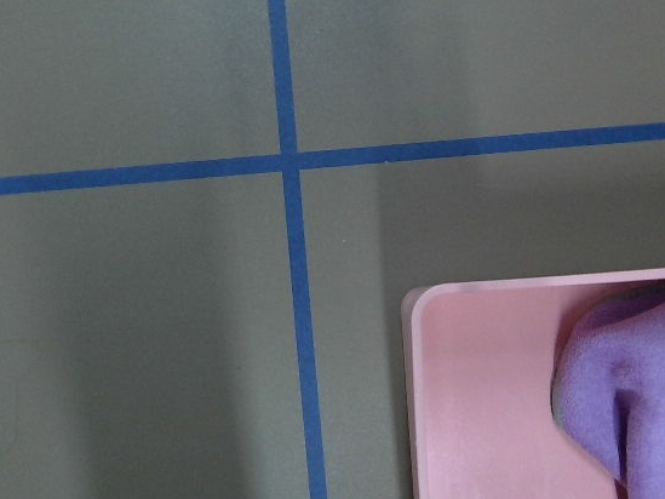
What's the distance to point (273, 356) from the camera position? [m] Round it. Digits only.

0.33

Checking: how far is point (76, 70) from my camera right now? [m] Round it. Digits only.

0.33

What's the depth to point (327, 468)? [m] Round it. Digits only.

0.33

Camera distance of point (67, 315)? [m] Round it. Digits only.

0.33

camera to point (391, 11) distance pls
[m] Round it. Digits only.

0.33

0.51 m — is point (206, 388) closer than that to the camera? Reply YES or NO.

YES

